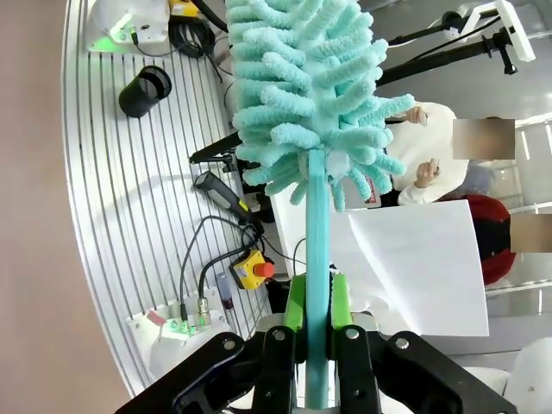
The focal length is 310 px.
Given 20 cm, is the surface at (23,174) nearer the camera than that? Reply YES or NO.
NO.
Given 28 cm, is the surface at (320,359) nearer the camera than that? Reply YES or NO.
YES.
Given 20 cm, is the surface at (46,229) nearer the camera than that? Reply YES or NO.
NO.
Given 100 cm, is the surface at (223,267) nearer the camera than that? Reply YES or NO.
YES.
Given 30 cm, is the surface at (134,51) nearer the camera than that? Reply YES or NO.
NO.
